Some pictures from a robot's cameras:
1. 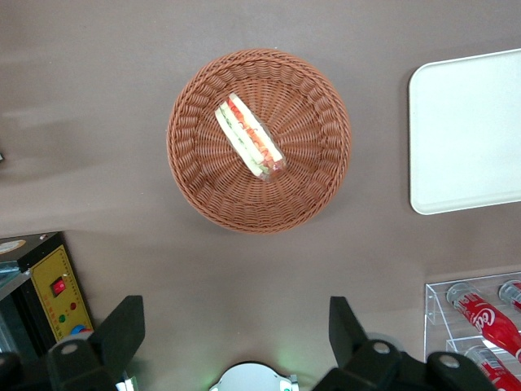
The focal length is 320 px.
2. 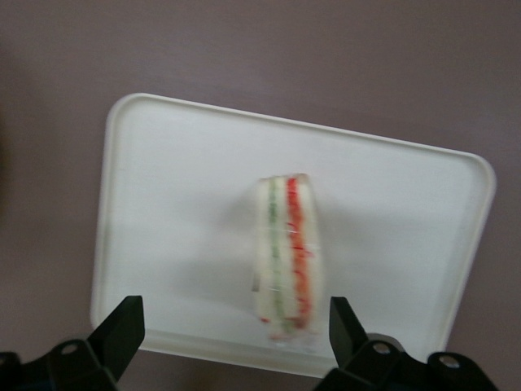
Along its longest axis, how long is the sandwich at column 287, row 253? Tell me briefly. Roughly 149 millimeters at its longest.
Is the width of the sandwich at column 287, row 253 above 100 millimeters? No.
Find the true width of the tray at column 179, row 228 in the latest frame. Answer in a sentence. That'd be about 273 millimeters.
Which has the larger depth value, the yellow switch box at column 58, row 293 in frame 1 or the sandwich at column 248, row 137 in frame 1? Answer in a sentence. It's the yellow switch box.
